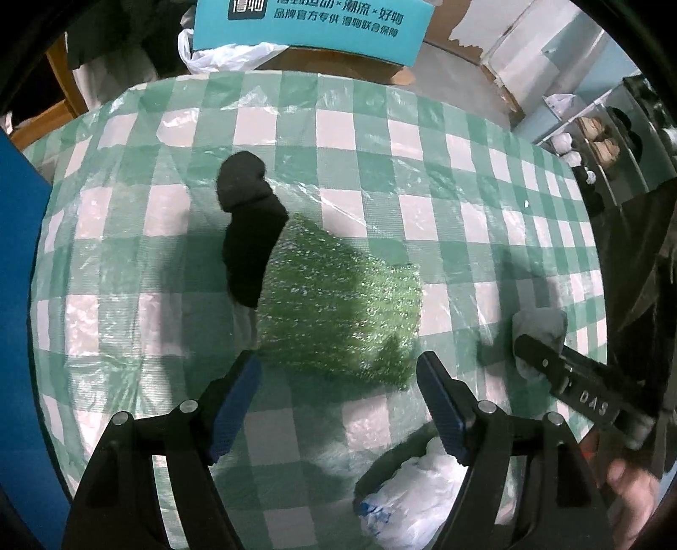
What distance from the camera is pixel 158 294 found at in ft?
0.395

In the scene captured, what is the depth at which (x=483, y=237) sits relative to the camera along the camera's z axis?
19.8cm

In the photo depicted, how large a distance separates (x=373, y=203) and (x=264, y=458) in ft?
0.588

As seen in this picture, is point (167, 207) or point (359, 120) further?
point (359, 120)

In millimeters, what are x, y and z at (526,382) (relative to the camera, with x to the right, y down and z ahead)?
(179, 91, 184)

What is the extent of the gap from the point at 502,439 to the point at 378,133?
0.207 metres

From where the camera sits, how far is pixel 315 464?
0.426ft

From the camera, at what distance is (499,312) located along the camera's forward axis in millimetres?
191

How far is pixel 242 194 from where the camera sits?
0.097 meters

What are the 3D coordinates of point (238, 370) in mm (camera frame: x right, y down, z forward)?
(-38, 33, 92)

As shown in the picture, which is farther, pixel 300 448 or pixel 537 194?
pixel 537 194

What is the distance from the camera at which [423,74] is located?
81.0cm

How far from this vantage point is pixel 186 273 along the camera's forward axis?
12.9 centimetres

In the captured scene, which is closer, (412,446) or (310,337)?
(310,337)

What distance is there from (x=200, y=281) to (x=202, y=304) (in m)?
0.013

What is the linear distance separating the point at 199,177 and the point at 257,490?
198mm

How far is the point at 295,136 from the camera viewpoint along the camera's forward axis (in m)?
0.161
